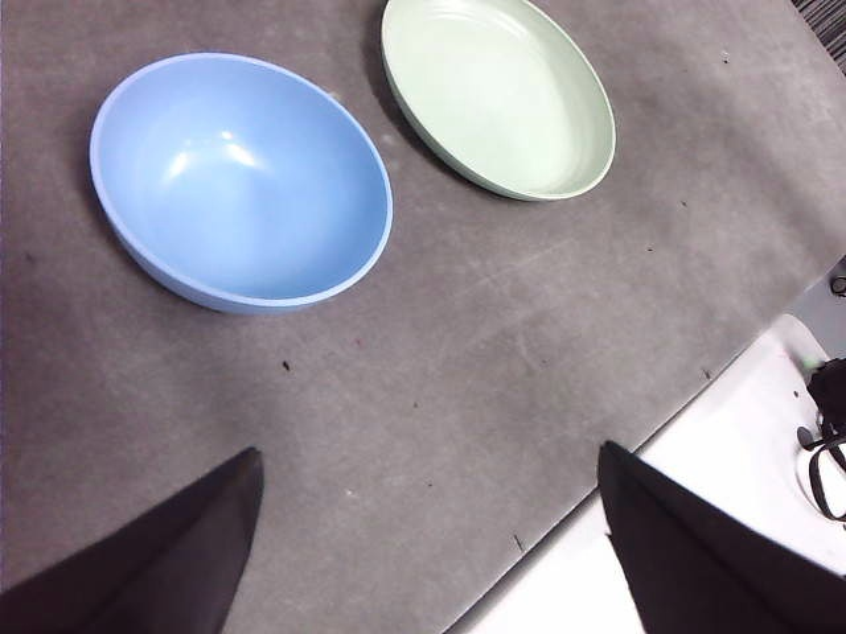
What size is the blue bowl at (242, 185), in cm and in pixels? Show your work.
Actual size ~ 13.6 cm
Edge pixels: (178, 56), (303, 306)
Apparent size = sqrt((303 - 178)**2 + (306 - 56)**2) = 280 px
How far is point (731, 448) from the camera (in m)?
0.438
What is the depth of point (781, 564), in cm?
7.7
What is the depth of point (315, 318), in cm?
32.9
